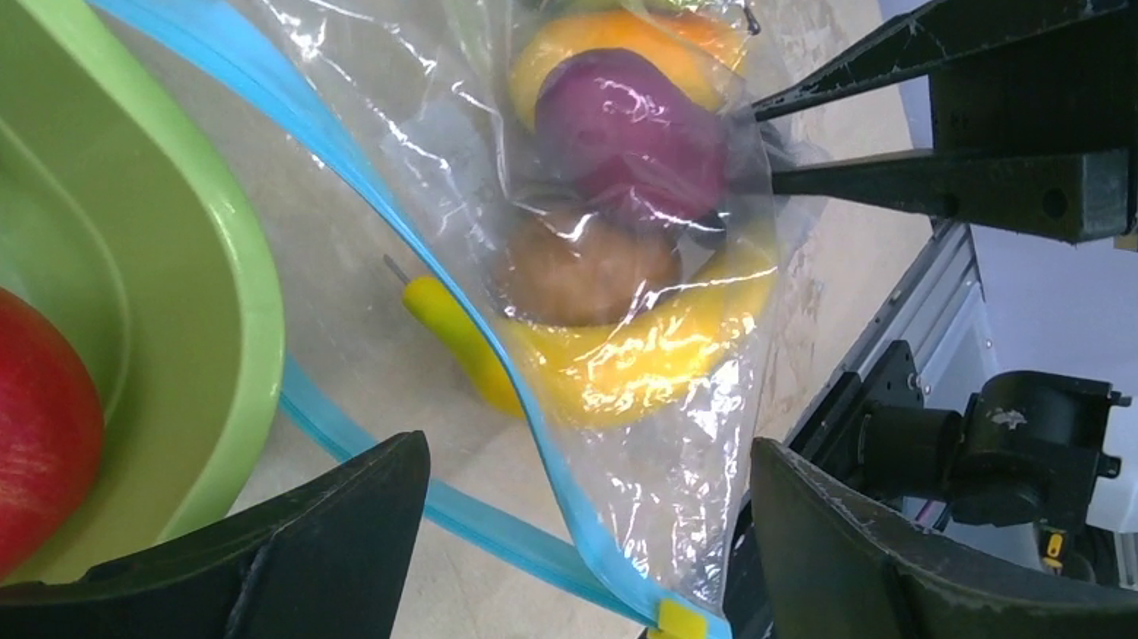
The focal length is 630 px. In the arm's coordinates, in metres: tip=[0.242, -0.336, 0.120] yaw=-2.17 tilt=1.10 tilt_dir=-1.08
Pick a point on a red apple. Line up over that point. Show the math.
Red apple: at (44, 396)
Spot straight below the gripper: (392, 424)
Offset right in the image ≈ -0.096 m
Offset up in the image ≈ 0.012 m
Image right, in the arm's axes = (cos(yaw), sin(yaw)) = (cos(-2.17), sin(-2.17)) = (-0.564, -0.826)
Image up, in the arm's axes = (-sin(yaw), cos(yaw)) = (0.826, -0.564)
Move = offset right * image right + offset up * image up = -0.096 * (-0.564, -0.826) + 0.012 * (0.826, -0.564) = (0.064, 0.073) m
Goal = tip + move = (0.242, -0.336) + (0.064, 0.073) = (0.306, -0.263) m
Length of the move = sqrt(0.064^2 + 0.073^2) = 0.097 m
Lined up already (within 0.02 m)? 0.097 >= 0.02, so no
